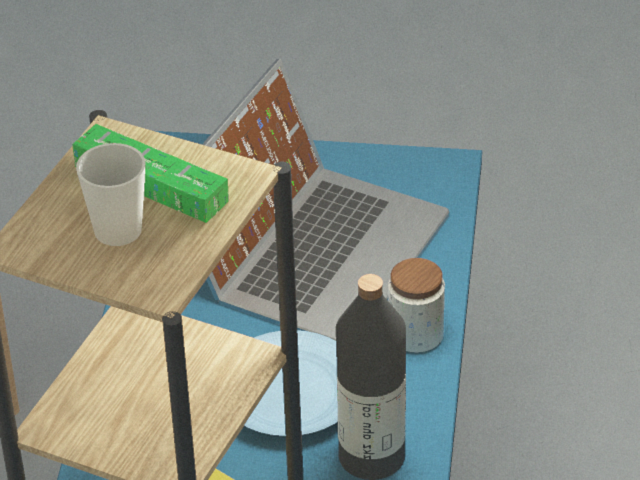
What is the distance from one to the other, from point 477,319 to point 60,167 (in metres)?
2.007

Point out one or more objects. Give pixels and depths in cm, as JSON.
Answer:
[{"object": "cup", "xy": [113, 191], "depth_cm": 227.2}, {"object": "box", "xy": [167, 176], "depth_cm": 236.7}]

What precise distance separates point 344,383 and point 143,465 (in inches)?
14.32

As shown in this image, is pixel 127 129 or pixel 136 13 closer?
pixel 127 129

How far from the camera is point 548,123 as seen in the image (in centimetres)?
478.4

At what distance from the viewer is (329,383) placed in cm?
297.8

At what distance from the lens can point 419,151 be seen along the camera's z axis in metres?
3.344

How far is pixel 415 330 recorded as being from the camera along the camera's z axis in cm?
298.8

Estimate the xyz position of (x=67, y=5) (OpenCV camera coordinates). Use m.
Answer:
(-0.593, -0.550, 5.148)

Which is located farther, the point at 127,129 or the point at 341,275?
the point at 341,275

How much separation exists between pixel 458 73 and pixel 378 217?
1755 mm

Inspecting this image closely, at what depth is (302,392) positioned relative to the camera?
116.80 inches

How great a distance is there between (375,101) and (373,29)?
26.6cm

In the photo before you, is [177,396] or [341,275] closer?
[177,396]

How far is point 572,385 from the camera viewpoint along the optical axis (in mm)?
4196

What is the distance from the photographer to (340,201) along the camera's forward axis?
10.638ft

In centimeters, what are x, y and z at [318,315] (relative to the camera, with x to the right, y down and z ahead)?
(-0.2, 10.6, 306.5)

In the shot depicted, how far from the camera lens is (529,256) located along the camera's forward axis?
4468 millimetres
